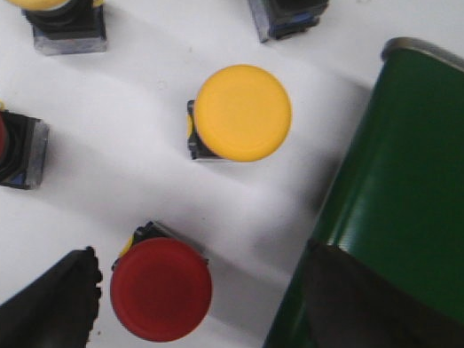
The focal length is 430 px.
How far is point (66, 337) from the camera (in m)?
0.10
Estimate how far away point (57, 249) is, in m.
0.23
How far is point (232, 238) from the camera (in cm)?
24.1
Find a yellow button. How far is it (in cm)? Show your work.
Location: (241, 106)
Endpoints: (194, 113), (291, 113)
Apparent size = 291 - 194 = 97 px
Physical size: about 3.8 cm
Distance from the camera = focal length * physical size / apparent size = 430 * 3.8 / 97 = 16.8 cm
